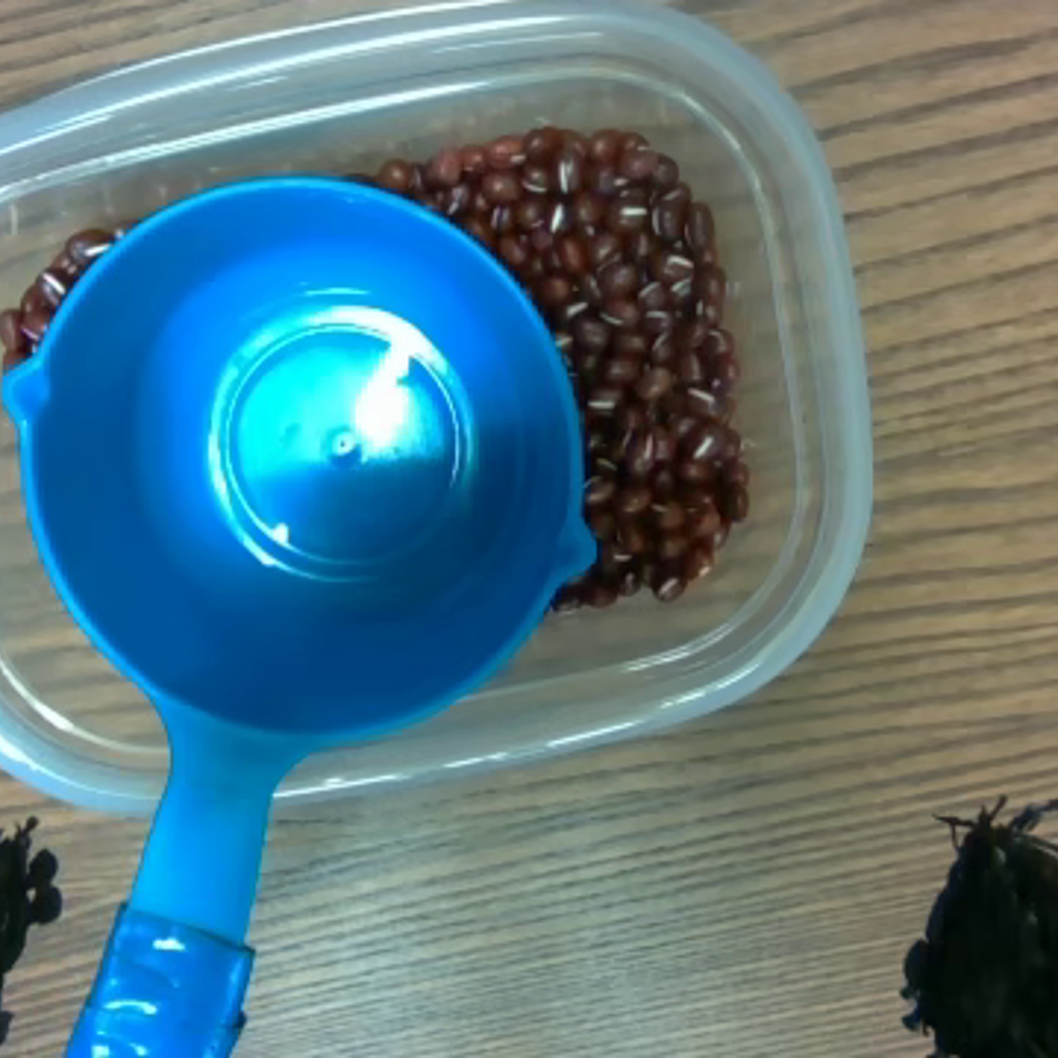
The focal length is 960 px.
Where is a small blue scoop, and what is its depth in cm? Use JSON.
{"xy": [292, 407], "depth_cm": 18.1}
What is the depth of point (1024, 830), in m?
0.246
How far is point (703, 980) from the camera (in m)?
0.254
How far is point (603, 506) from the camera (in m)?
0.180
